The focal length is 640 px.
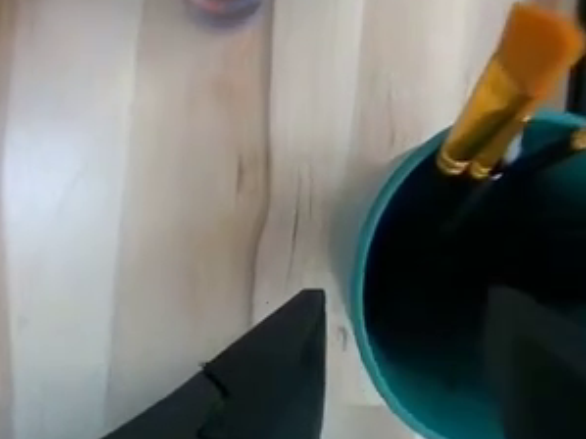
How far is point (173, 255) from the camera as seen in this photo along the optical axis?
0.855 ft

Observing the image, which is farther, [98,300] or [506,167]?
[98,300]

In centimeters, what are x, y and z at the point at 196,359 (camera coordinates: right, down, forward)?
(-3.8, 5.7, 26.4)

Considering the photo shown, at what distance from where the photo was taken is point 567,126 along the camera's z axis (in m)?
0.148

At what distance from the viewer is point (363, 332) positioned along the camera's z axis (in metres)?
0.143

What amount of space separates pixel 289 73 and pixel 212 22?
3.6 cm

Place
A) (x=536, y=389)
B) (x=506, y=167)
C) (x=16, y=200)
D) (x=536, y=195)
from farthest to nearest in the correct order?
(x=16, y=200), (x=536, y=195), (x=506, y=167), (x=536, y=389)

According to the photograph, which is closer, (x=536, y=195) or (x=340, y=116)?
(x=536, y=195)

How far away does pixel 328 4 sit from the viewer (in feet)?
0.855

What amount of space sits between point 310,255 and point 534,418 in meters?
0.185

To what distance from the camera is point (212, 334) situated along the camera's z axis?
0.264 meters

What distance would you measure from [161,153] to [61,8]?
6.5 cm

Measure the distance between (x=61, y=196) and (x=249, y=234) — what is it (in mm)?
73

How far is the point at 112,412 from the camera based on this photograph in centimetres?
26.2

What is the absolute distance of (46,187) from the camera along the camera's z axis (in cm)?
25.4

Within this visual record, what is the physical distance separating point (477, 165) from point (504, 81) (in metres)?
0.033

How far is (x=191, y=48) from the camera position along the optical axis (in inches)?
10.08

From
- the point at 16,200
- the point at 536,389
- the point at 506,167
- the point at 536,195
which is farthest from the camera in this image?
the point at 16,200

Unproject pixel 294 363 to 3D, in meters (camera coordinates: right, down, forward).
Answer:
(0.000, 0.017, 0.077)

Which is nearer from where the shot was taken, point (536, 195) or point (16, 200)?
point (536, 195)

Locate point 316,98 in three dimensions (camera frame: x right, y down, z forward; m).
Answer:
(0.010, -0.050, 0.263)

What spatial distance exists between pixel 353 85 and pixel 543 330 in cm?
19.3

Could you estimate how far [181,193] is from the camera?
0.259m
